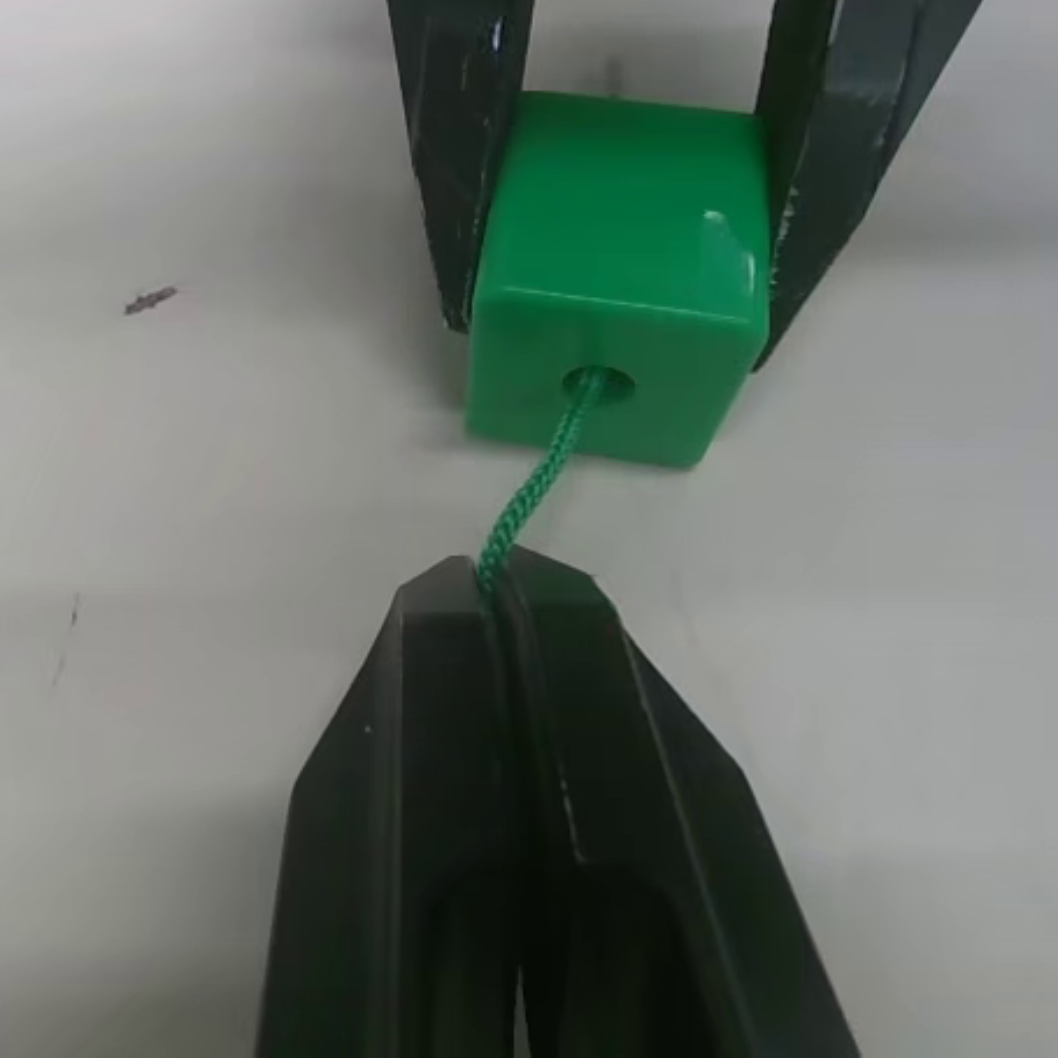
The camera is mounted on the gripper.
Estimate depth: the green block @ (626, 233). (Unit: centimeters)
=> approximately 8.9 cm
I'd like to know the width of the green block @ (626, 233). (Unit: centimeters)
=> approximately 2.7 cm
